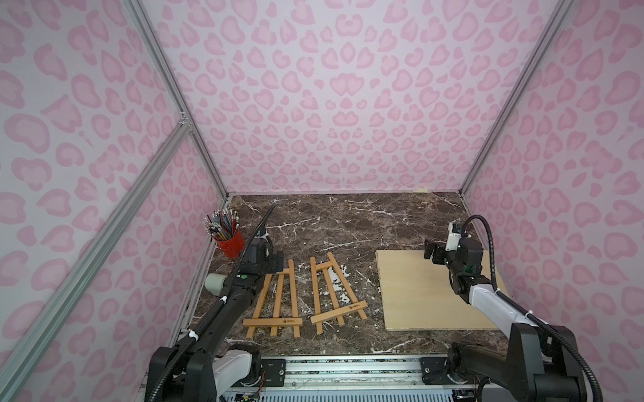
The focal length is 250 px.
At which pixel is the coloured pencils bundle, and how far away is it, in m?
(223, 224), 0.971 m
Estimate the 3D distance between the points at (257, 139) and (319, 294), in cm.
67.9
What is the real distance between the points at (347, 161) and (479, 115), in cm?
55.0
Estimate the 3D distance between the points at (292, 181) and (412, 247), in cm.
63.0
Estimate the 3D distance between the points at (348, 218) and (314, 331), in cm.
49.5
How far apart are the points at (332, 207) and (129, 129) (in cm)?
77.2
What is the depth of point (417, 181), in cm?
123.9
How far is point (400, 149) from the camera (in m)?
1.095
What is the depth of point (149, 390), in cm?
40.1
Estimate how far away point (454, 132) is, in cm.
103.3
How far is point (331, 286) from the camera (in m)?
0.926
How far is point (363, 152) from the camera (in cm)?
110.5
